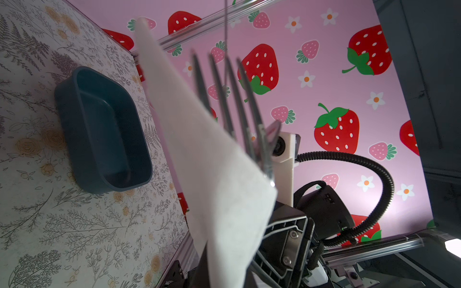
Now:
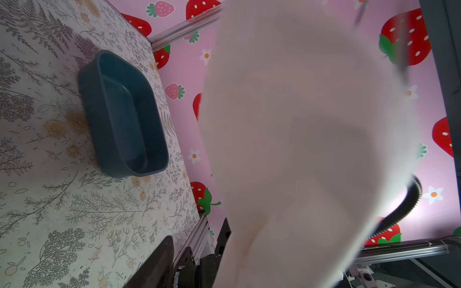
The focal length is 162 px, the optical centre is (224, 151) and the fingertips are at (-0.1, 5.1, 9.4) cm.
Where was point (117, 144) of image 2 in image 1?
[95, 160]
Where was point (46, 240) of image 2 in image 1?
[16, 266]
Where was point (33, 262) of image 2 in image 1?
out of view
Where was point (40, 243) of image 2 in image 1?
[9, 270]
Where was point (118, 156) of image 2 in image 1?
[96, 172]
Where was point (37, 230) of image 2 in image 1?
[5, 255]
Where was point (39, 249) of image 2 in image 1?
[8, 276]
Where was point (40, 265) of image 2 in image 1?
out of view
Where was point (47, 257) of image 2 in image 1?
[17, 283]
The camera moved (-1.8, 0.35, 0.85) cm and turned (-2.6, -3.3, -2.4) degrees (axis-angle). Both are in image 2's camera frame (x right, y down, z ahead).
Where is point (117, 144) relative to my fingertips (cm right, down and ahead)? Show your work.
In image 1: (95, 160)
Lens distortion: small
Corrected for the turn = (95, 160) rotated by (2.6, 3.3, 2.4) degrees = (110, 147)
Disparity in x = 110 - 117 = -7 px, too small to triangulate
Estimated depth ≈ 28.0 cm
Right of the camera = (x - centre x) · depth / focal length = (117 - 224) · 28.0 / 162 = -18.5 cm
Down from the camera = (y - centre y) · depth / focal length = (144 - 151) · 28.0 / 162 = -1.2 cm
Offset = (right, down, depth) - fingertips = (-18.5, -1.2, 28.0) - (-0.1, 5.1, 9.4) = (-18.4, -6.3, 18.6) cm
Between the fingers? no
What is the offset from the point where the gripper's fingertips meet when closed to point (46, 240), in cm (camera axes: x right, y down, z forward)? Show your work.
In image 1: (16, 266)
Lens distortion: small
Corrected for the turn = (16, 266) rotated by (2.6, 3.3, 2.4) degrees = (40, 240)
Disparity in x = 40 - 46 = -6 px, too small to triangulate
Estimated depth ≈ 21.3 cm
Right of the camera ≈ -23.5 cm
Down from the camera ≈ 11.0 cm
Offset = (right, down, depth) - fingertips = (-23.5, 11.0, 21.3) - (-0.1, 5.1, 9.4) = (-23.4, 5.9, 11.9) cm
Between the fingers? no
